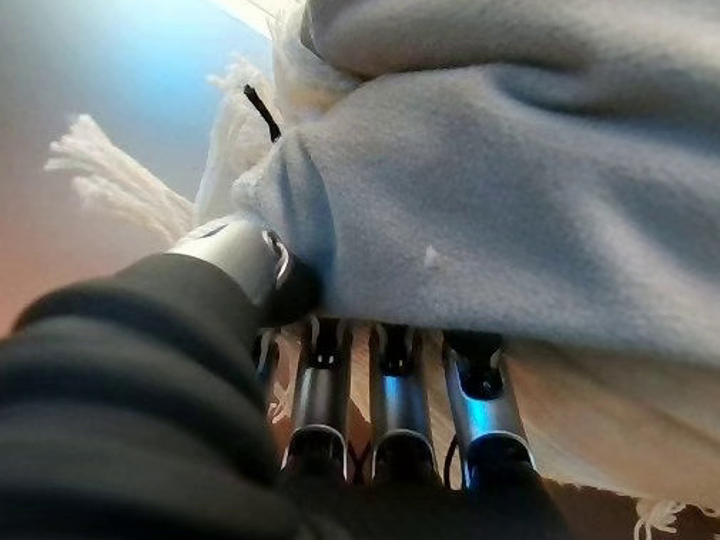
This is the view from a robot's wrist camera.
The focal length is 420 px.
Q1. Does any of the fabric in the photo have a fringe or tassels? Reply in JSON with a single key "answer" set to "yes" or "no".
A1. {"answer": "yes"}

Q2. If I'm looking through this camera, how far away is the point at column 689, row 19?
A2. 3.0 inches.

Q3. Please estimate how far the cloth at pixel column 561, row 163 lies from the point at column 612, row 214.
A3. 0.5 inches.

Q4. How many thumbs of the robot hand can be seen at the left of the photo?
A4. One

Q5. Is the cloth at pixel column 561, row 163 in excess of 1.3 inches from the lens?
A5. Yes.

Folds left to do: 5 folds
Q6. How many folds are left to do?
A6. 5 folds

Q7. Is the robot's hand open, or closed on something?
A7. Closed on fabric

